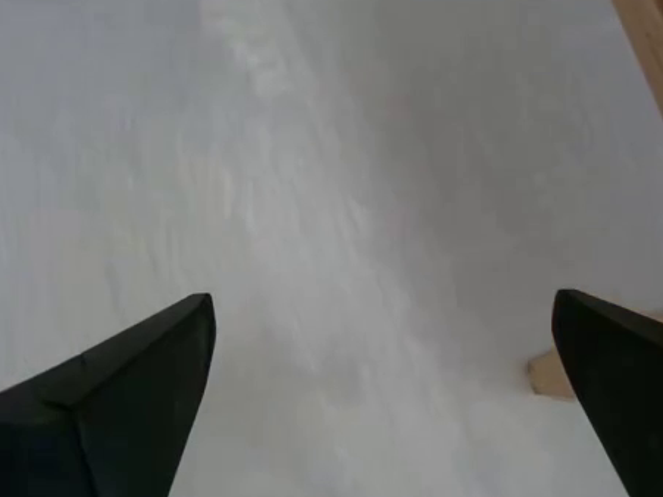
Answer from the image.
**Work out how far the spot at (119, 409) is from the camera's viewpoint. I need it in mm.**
73 millimeters or so.

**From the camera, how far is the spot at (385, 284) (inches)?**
I'd estimate 11.4 inches.

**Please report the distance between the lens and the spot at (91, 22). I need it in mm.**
About 298 millimeters from the camera.

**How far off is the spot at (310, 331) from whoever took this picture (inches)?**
Looks like 10.9 inches.

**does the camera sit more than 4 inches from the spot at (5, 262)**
yes

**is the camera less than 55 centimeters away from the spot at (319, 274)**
yes

